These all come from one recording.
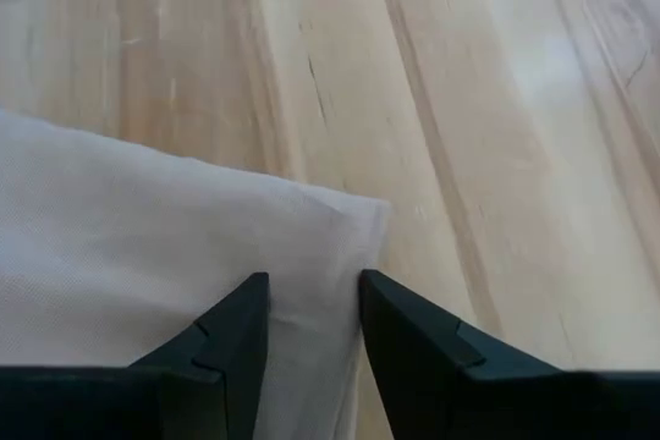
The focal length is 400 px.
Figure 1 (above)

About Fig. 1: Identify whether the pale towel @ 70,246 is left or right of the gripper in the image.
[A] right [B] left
[B] left

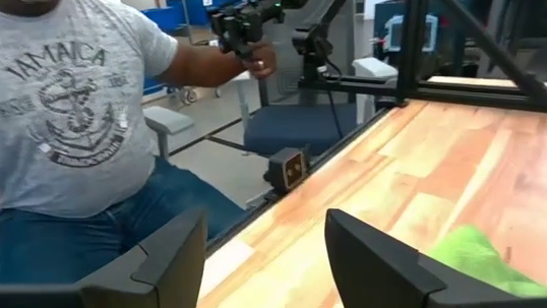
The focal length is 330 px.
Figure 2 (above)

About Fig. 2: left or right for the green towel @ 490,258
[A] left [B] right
[B] right

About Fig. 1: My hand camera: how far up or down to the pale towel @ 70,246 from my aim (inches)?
Up 0.4 inches.

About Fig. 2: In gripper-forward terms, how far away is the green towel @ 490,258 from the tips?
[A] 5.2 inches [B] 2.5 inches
[A] 5.2 inches

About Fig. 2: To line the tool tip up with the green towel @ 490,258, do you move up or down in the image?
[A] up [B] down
[B] down

